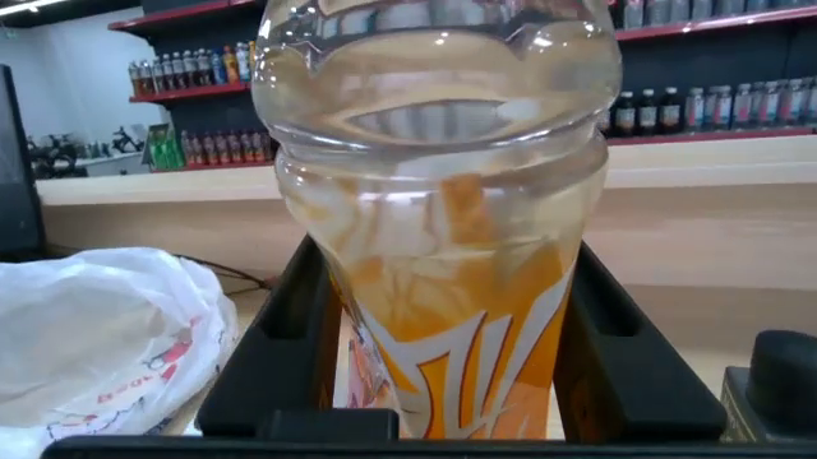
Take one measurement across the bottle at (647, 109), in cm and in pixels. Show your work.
Physical size ≈ 18.9 cm
Edges: (647, 89), (647, 135)
Apparent size = 135 - 89 = 46 px
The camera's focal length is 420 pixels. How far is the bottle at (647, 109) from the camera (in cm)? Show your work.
Depth = focal length · physical size / apparent size = 420 · 18.9 / 46 = 172.6 cm
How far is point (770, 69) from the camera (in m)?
1.67
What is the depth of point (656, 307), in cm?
48.1
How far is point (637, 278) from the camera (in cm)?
52.5
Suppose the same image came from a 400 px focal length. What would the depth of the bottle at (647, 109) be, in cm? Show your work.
Depth = focal length · physical size / apparent size = 400 · 18.9 / 46 = 164.3 cm
